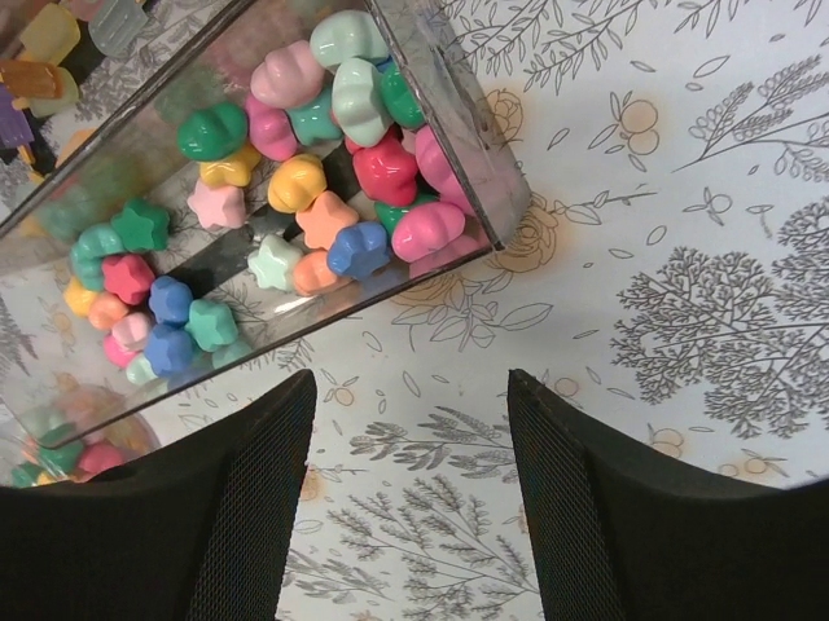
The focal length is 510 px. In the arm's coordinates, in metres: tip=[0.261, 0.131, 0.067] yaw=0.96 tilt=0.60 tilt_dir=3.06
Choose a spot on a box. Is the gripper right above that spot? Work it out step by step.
Box: pixel (131, 158)
Spot straight below the gripper: (459, 316)
Offset right in the picture: about -0.105 m
Offset up in the picture: about 0.061 m
Picture right, in the arm's axes = (cos(yaw), sin(yaw)) = (cos(0.96), sin(0.96)) = (0.574, 0.819)
Picture up, in the arm's axes = (-sin(yaw), cos(yaw)) = (-0.819, 0.574)
Move = offset right * picture right + offset up * picture up = -0.105 * (0.574, 0.819) + 0.061 * (-0.819, 0.574) = (-0.110, -0.051) m
Target = tip + move = (0.261, 0.131) + (-0.110, -0.051) = (0.151, 0.080) m
Length of the move = sqrt((-0.110)^2 + (-0.051)^2) = 0.121 m
Lined up (within 0.02 m)? 0.121 >= 0.02, so no
